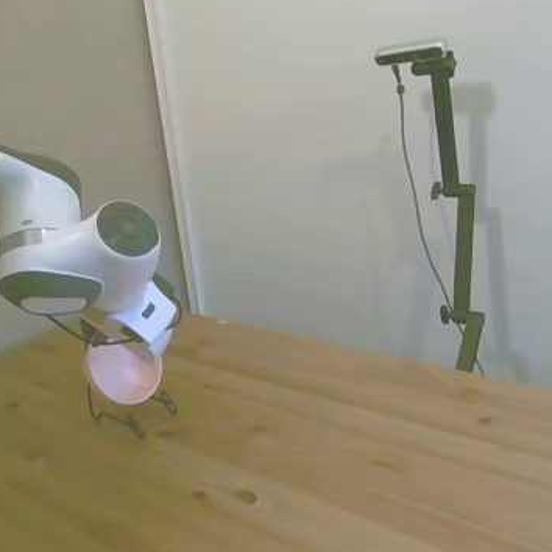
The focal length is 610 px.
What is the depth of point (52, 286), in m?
0.641
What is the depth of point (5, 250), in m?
0.653
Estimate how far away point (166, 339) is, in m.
0.800
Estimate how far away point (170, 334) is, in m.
0.809
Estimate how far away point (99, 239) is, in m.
0.635
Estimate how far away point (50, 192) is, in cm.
68.4
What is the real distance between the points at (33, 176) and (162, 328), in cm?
24.5
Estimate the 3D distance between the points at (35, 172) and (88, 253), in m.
0.121
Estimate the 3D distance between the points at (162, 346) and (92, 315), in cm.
10.6
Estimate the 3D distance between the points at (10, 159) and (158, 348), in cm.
30.0
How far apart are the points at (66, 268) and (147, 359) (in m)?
0.232
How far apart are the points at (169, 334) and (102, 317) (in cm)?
10.1
